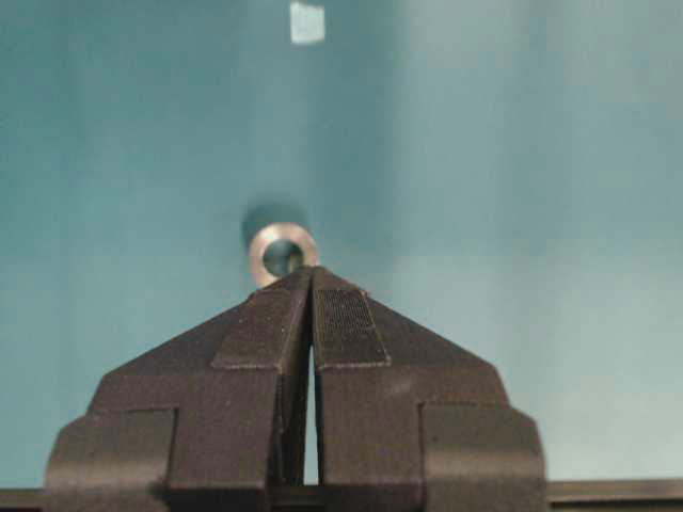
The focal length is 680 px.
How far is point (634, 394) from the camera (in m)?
0.242
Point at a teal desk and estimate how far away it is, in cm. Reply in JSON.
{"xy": [513, 193], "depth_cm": 23.3}
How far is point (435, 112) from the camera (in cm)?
22.8
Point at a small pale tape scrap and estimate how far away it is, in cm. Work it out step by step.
Position in the image: (306, 24)
Edge pixels: (289, 22), (326, 22)
Size in the image = 326 - 289 = 37 px
Physical size ≈ 1.2 cm
Distance from the camera = focal length * physical size / size in the image = 680 * 1.2 / 37 = 22.1 cm
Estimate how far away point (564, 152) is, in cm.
23.0
